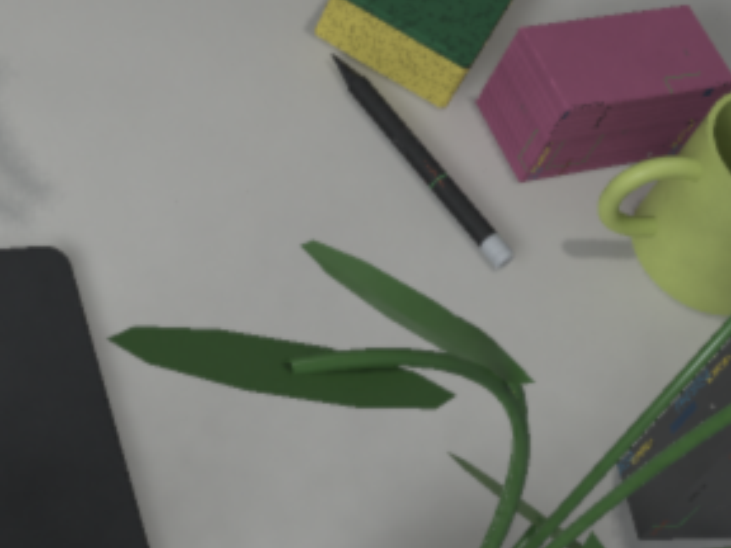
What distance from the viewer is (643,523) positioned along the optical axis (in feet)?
2.746

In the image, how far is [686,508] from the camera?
2.694 ft

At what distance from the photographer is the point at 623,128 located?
0.931 m

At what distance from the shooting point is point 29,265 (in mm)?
805

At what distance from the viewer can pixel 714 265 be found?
902 millimetres

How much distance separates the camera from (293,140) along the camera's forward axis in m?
0.904
